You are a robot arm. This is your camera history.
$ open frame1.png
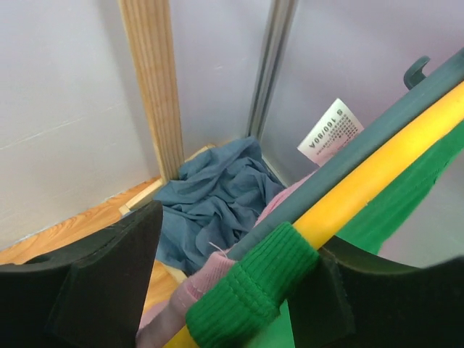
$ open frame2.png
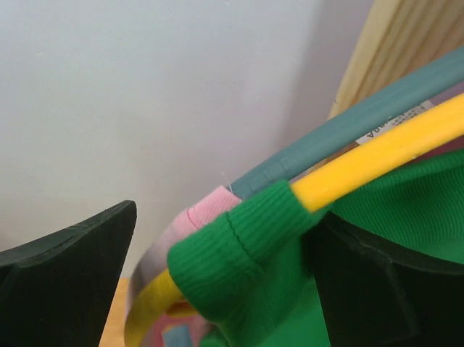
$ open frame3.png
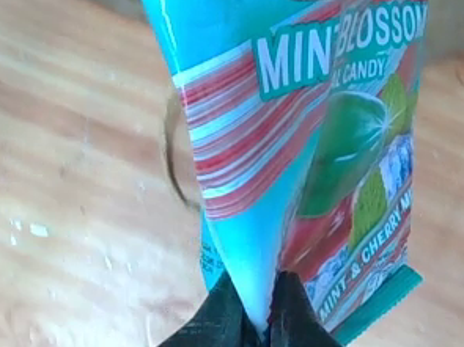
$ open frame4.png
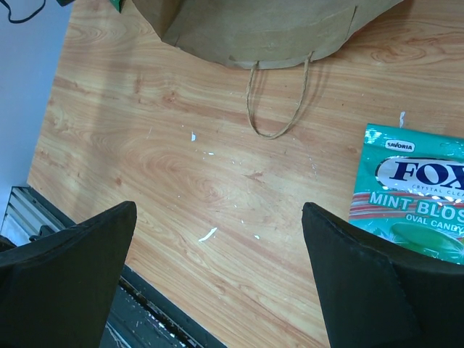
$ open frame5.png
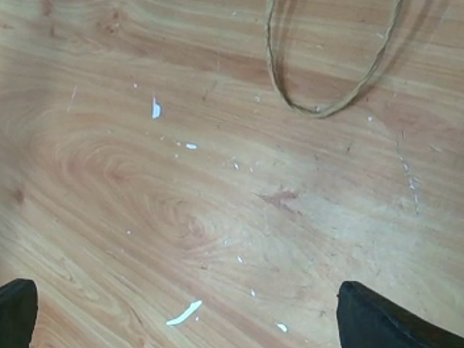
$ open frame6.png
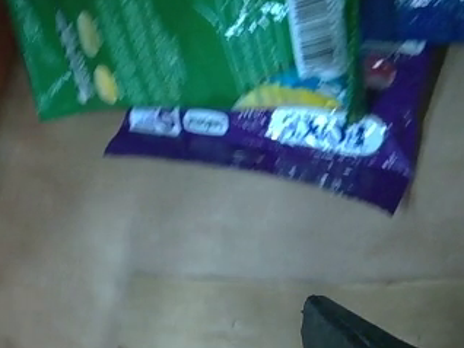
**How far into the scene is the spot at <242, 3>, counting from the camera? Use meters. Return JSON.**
{"estimate_m": 0.209}

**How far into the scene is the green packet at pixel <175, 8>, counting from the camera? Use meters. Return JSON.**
{"estimate_m": 0.219}

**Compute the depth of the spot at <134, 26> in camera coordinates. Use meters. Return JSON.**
{"estimate_m": 0.231}

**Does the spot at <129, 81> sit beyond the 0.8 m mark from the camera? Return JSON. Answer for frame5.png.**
{"estimate": false}

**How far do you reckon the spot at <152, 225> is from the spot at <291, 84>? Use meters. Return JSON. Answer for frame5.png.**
{"estimate_m": 0.130}

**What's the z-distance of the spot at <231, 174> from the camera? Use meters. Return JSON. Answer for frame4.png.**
{"estimate_m": 0.356}

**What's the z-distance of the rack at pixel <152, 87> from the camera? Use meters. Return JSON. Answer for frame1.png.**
{"estimate_m": 0.339}

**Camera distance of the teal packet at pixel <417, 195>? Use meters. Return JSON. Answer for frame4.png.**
{"estimate_m": 0.228}

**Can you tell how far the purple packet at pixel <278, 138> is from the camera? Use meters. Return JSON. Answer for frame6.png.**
{"estimate_m": 0.237}

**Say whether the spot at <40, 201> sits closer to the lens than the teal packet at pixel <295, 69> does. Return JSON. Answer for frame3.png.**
{"estimate": false}

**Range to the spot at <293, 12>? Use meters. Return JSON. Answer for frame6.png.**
{"estimate_m": 0.206}

